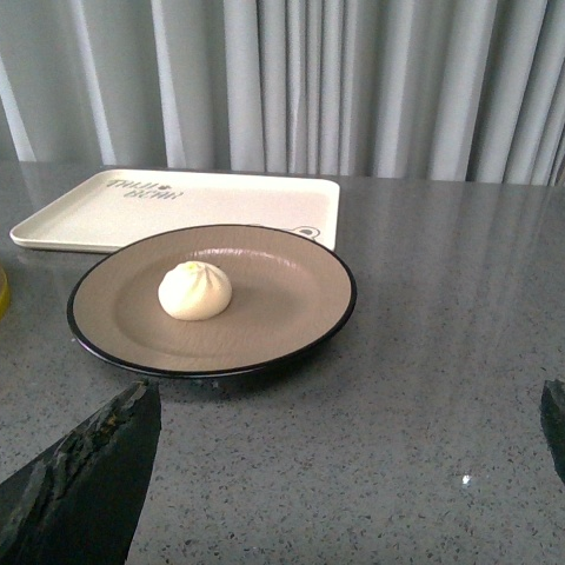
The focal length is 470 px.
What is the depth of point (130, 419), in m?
0.09
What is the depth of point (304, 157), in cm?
78.0
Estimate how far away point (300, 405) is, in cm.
33.0
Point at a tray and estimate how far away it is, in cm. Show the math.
Position in the image: (120, 206)
Opposite edges: (39, 211), (337, 211)
Span in the image = 337 - 39 = 298 px
Actual span: about 38.7 cm
Distance from the camera = focal length * actual span / span in the image = 470 * 38.7 / 298 = 61.0 cm
